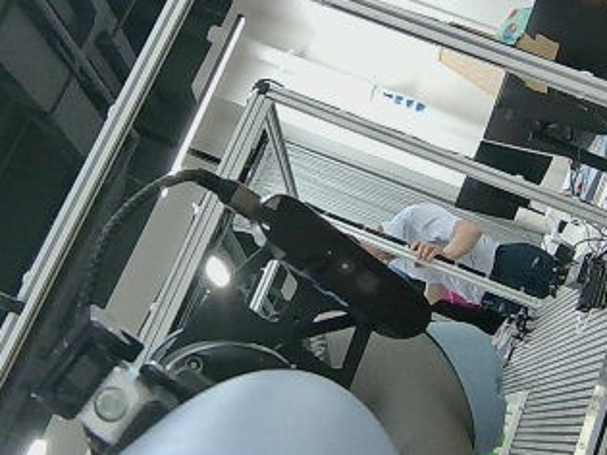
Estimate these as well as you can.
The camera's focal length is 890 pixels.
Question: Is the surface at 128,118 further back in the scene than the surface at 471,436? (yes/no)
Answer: yes

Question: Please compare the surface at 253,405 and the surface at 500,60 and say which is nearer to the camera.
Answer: the surface at 253,405

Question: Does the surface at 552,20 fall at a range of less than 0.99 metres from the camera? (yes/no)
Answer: no

